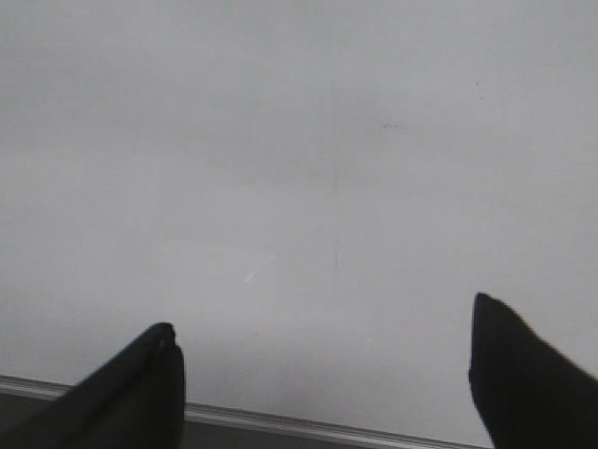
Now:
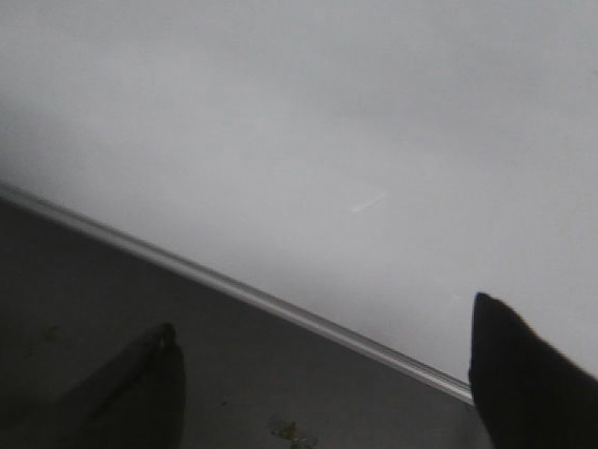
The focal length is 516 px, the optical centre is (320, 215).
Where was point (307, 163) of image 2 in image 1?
[147, 254]
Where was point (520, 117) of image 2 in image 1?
[323, 173]
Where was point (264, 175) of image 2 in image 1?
[107, 276]
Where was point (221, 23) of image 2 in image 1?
[25, 141]
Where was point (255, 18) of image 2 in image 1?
[59, 130]
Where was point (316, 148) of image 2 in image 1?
[152, 239]
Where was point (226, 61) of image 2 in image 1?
[39, 175]
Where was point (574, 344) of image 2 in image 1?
[433, 360]
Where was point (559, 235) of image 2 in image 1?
[388, 266]
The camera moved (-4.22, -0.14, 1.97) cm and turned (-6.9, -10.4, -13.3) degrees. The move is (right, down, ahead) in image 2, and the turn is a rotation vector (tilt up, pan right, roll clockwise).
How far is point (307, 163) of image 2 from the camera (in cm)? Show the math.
Match in image 1: (147, 254)
Lens distortion: small
Without the rotation = (147, 254) rotated by (6.9, 10.4, 13.3) degrees = (248, 163)
Parallax in x = 248 - 307 = -59 px
Pixels from centre = 248 - 320 = -72 px
Depth = (focal length * move right - pixels from centre * move ahead) / parallax = (516 * (-4.22) - (-72) * 1.97) / (-59) = (-2177.52 - (-141.84)) / (-59) = -2035.68 / (-59) = 34.5 cm
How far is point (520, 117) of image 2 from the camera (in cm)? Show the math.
Match in image 1: (323, 173)
Lens distortion: small
Without the rotation = (323, 173) rotated by (6.9, 10.4, 13.3) degrees = (435, 121)
Parallax in x = 435 - 520 = -85 px
Pixels from centre = 435 - 320 = 115 px
Depth = (focal length * move right - pixels from centre * move ahead) / parallax = (516 * (-4.22) - 115 * 1.97) / (-85) = (-2177.52 - 226.55) / (-85) = -2404.07 / (-85) = 28.3 cm
